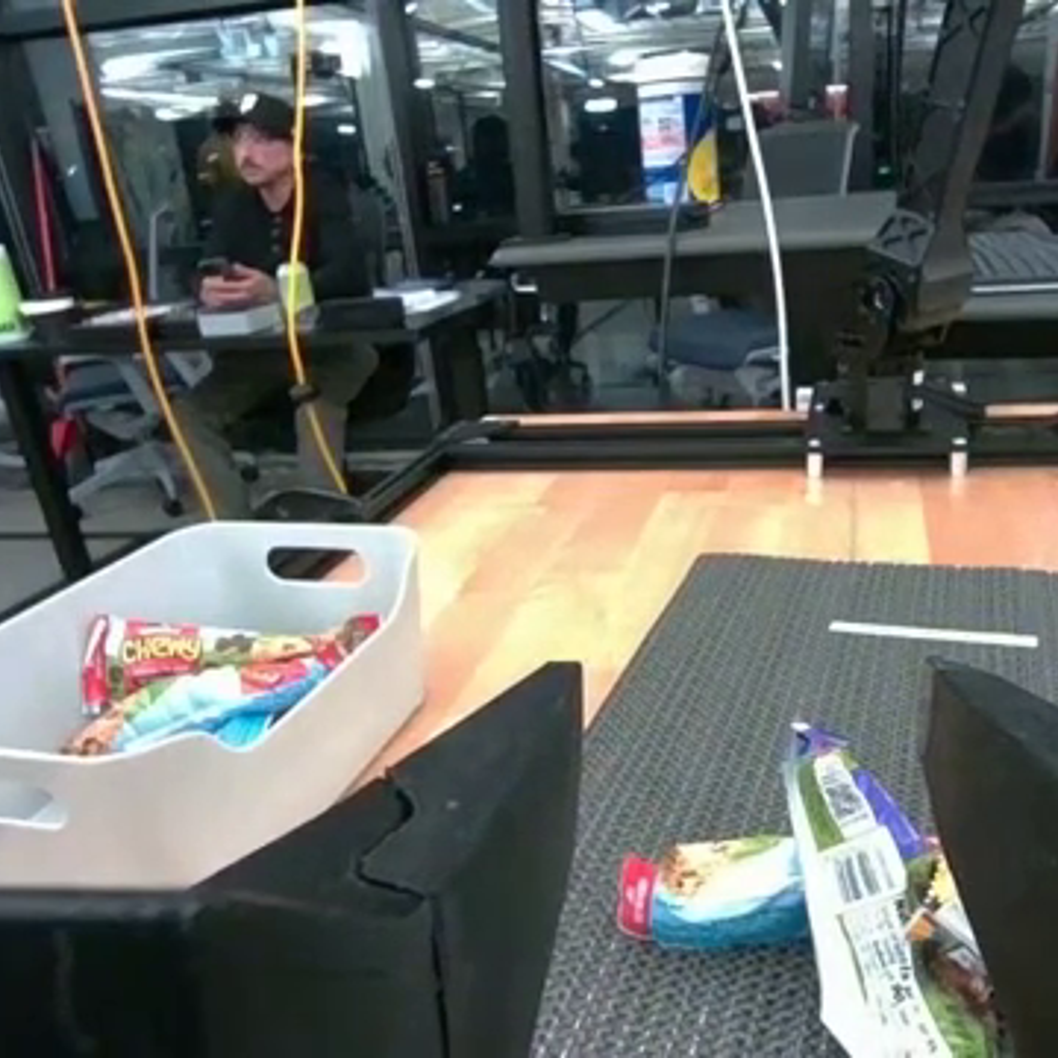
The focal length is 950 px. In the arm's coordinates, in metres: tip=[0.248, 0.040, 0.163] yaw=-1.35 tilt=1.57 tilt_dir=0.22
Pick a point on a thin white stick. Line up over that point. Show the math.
Thin white stick: at (941, 636)
Where the gripper would land: below the picture
Offset right in the picture ≈ 0.134 m
Offset up in the picture ≈ 0.350 m
Picture right, in the arm's axes = (cos(yaw), sin(yaw)) = (cos(-1.35), sin(-1.35)) = (0.219, -0.976)
Picture up, in the arm's axes = (-sin(yaw), cos(yaw)) = (0.976, 0.219)
Move = offset right × picture right + offset up × picture up = 0.134 × (0.219, -0.976) + 0.350 × (0.976, 0.219) = (0.371, -0.054) m
Goal = tip + move = (0.248, 0.040) + (0.371, -0.054) = (0.619, -0.014) m
Distance to move = √(0.371² + (-0.054)²) = 0.375 m
Lined up already (within 0.02 m)? 0.375 ≥ 0.02, so no
